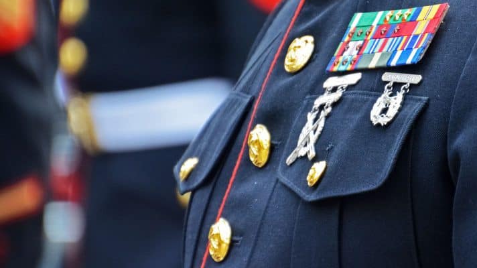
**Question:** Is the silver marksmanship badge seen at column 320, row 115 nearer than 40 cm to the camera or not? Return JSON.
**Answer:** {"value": false}

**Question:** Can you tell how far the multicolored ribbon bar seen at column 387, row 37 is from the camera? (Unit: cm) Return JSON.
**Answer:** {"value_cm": 97.1}

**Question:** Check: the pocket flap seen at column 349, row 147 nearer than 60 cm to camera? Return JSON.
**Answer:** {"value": false}

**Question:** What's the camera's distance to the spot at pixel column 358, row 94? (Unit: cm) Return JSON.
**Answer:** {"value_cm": 96.5}

